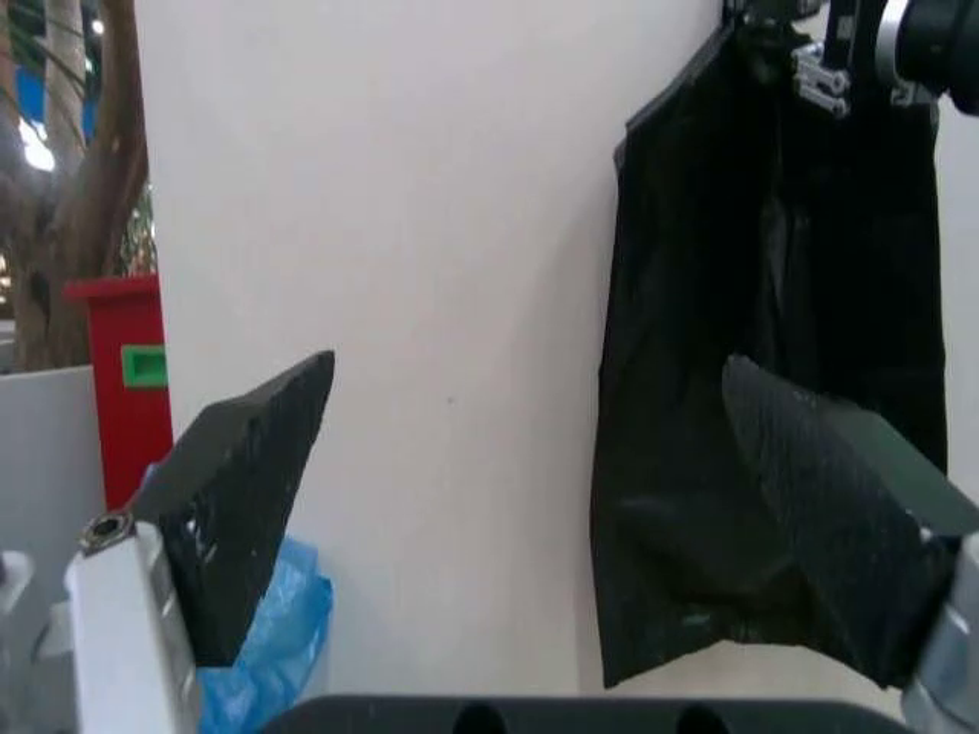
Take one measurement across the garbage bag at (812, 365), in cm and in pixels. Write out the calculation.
Physical size ≈ 30.2 cm
Edge pixels: (604, 351), (943, 374)
Size in the image = √((943 − 604)² + (374 − 351)²) = 340 px
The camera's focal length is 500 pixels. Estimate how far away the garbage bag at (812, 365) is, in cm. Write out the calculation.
Distance = focal length × physical size ÷ size in the image = 500 × 30.2 ÷ 340 = 44.4 cm
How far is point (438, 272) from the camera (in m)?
0.482
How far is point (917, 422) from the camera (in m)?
0.442
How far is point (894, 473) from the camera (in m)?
0.079
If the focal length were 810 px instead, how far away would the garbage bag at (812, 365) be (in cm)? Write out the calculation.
Distance = focal length × physical size ÷ size in the image = 810 × 30.2 ÷ 340 = 71.9 cm
